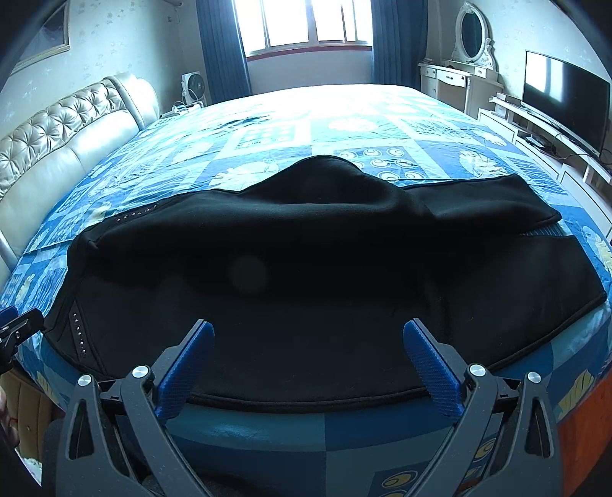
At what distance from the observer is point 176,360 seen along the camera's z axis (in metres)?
0.07

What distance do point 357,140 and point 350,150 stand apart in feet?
0.20

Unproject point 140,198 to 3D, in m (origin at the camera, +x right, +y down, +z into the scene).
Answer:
(-0.369, -0.127, 0.401)

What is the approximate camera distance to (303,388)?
0.14m

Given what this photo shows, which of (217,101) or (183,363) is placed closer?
(183,363)

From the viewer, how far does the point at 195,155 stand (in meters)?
0.52

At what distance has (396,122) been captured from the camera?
0.55 meters

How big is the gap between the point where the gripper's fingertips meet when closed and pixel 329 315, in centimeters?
5.6

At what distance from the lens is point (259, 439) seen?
123 mm

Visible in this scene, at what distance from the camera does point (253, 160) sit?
426 mm

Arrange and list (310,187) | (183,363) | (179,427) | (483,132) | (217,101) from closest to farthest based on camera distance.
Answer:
(183,363)
(179,427)
(310,187)
(483,132)
(217,101)

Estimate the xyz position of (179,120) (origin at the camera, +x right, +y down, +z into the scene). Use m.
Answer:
(-0.821, -0.858, 1.124)

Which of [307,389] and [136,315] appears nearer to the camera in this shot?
[307,389]

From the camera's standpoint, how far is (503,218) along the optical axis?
0.22 m

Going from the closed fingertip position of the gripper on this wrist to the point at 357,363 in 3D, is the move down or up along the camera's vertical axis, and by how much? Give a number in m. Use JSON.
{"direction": "down", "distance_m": 0.040}

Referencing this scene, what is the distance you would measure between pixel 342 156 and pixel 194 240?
0.30m

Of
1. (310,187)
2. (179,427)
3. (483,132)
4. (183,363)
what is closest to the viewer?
(183,363)

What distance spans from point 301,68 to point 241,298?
10.194 ft

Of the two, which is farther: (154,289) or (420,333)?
(154,289)

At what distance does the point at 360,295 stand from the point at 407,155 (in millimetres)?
324

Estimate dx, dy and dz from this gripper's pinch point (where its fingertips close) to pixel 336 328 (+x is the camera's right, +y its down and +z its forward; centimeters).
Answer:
(1.9, 1.9, 4.5)

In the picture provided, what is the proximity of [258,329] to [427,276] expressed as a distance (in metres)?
0.15

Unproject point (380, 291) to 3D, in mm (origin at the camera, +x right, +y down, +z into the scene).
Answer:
(60, 30, 192)

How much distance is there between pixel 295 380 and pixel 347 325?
0.06 metres

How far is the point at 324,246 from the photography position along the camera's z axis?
0.714ft

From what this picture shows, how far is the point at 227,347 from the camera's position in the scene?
16.9 centimetres

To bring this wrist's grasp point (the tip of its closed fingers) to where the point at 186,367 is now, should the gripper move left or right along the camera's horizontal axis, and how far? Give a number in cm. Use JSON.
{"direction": "left", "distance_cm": 5.2}
